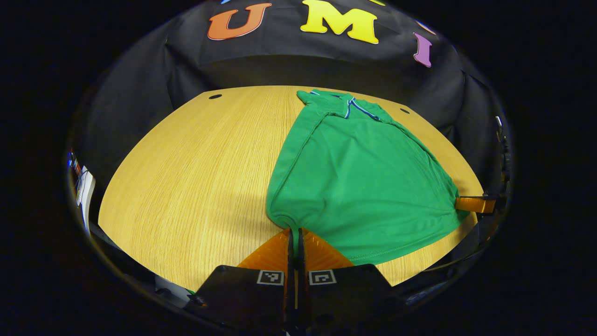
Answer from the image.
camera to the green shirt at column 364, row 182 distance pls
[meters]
0.195 m.
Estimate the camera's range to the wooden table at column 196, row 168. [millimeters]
197 mm.
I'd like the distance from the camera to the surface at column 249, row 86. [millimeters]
556 mm.
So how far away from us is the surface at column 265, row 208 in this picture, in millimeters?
165 mm.
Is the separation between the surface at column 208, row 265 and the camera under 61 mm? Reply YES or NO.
NO.
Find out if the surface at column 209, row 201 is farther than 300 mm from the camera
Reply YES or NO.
NO.
